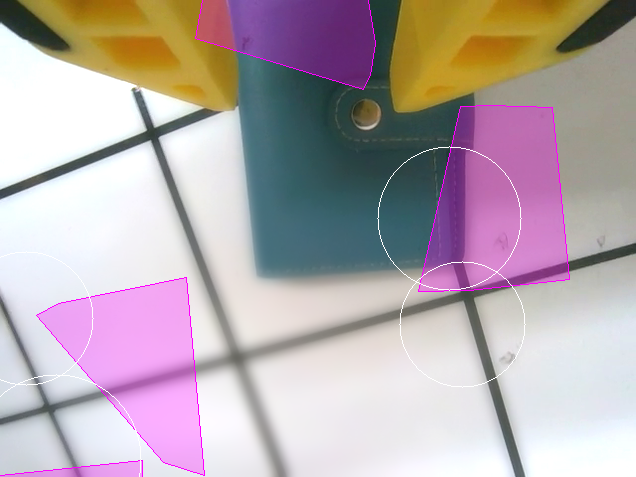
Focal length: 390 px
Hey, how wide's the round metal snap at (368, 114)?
~1.0 centimetres
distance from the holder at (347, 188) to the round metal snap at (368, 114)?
~2.6 centimetres
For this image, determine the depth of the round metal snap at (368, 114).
~13.3 centimetres
